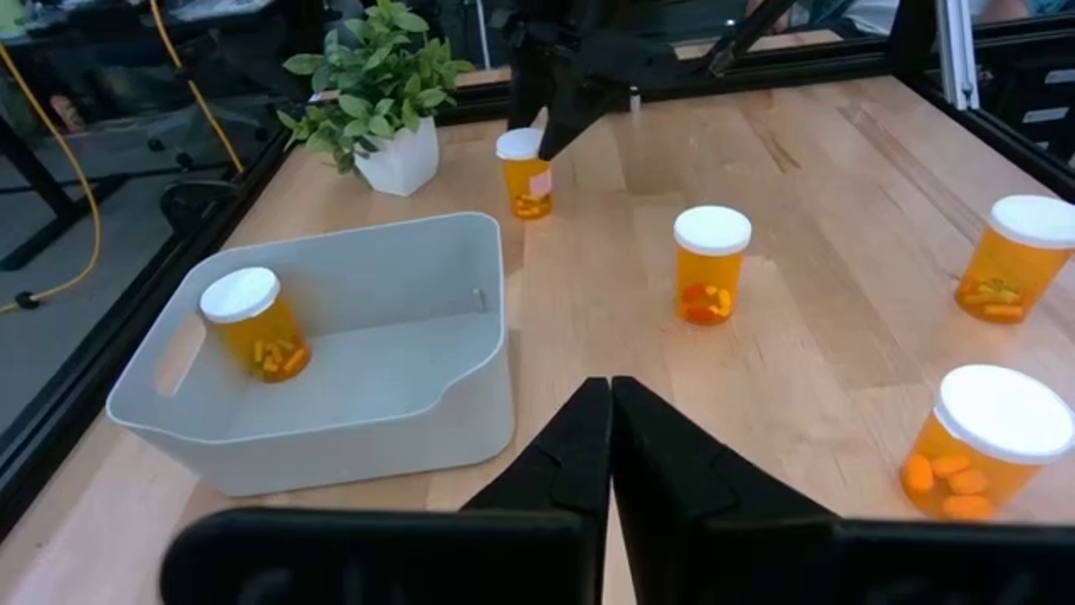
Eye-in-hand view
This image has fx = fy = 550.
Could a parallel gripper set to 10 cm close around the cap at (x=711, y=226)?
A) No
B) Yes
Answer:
B
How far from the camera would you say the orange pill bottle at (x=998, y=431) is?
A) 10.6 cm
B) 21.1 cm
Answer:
B
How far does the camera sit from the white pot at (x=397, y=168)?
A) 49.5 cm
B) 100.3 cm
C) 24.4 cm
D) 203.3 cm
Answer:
A
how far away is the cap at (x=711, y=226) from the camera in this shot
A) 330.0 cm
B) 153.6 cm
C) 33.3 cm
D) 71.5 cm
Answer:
C
